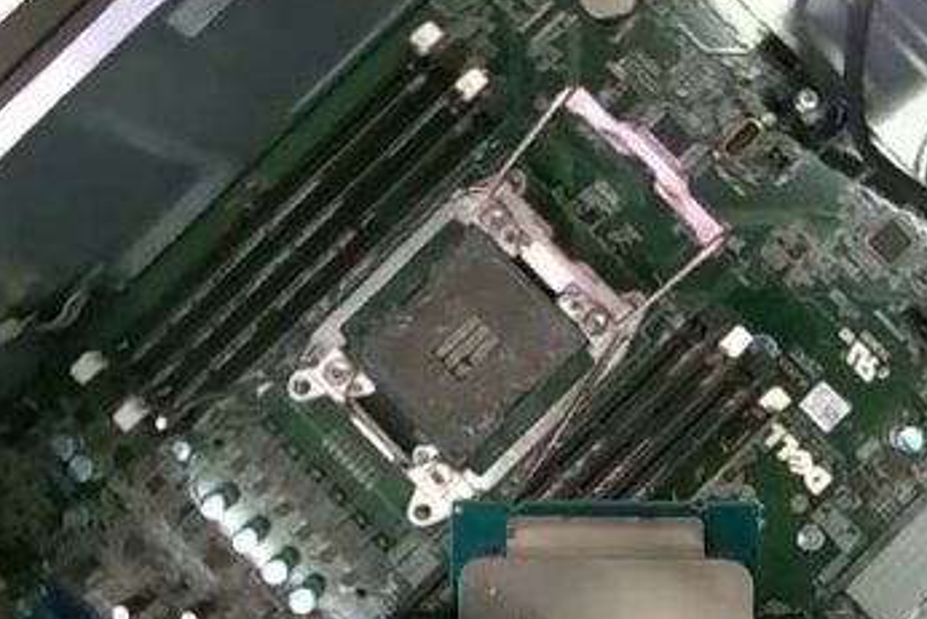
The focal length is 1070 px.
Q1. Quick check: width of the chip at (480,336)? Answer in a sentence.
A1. Edge to edge, the chip at (480,336) spans 6 centimetres.

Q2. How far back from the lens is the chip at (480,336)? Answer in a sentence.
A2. The scene depth at the chip at (480,336) is 34 centimetres.

